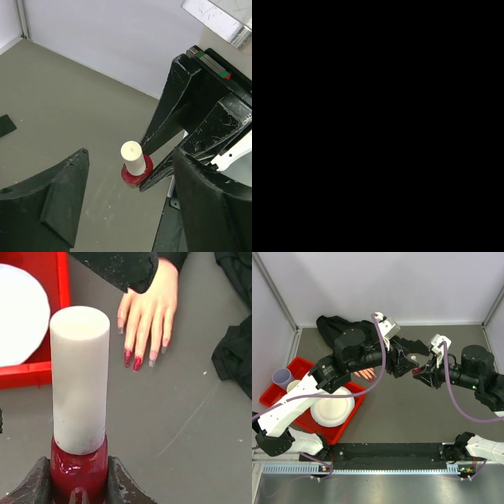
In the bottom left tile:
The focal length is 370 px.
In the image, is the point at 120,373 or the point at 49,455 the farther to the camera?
the point at 120,373

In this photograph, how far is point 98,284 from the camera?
64.3 centimetres

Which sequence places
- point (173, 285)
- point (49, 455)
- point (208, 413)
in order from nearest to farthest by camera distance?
point (49, 455) < point (208, 413) < point (173, 285)

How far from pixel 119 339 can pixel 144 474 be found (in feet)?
0.719

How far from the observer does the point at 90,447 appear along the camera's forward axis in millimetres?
111

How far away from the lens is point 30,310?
571mm

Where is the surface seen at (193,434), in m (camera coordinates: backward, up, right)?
(-0.526, -0.082, 0.096)

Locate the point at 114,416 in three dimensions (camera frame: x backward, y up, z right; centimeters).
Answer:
(-53.4, -5.8, -1.7)

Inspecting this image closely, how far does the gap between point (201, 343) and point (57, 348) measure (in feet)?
1.722

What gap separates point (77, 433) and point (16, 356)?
17.94 inches

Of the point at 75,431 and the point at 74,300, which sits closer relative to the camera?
the point at 75,431

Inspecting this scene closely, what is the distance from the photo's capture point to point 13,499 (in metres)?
0.095

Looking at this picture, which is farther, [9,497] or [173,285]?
[173,285]

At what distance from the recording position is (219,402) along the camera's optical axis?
1.805ft

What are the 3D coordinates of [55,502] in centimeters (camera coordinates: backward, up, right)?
(-12.4, -4.4, -2.5)

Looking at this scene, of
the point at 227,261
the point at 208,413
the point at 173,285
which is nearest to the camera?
the point at 208,413

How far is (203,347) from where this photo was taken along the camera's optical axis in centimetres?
59.2

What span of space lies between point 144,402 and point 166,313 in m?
0.143

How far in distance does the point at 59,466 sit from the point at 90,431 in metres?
0.018

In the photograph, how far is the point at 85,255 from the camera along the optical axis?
12.2 centimetres

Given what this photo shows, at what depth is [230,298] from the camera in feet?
2.081

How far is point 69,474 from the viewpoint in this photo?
113 millimetres

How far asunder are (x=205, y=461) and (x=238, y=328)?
218mm
